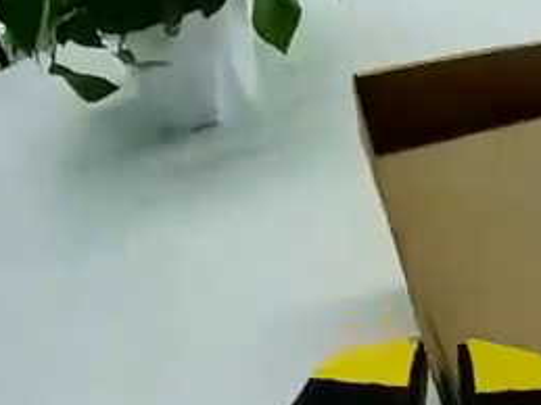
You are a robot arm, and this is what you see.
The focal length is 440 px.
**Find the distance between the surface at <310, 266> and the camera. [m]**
0.302

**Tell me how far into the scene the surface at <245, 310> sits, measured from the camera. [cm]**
29.2

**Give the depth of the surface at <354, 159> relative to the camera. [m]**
0.367

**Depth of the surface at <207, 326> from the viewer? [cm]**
29.2

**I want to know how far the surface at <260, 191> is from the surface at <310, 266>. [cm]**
9.6

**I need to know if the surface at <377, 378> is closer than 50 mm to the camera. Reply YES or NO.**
NO

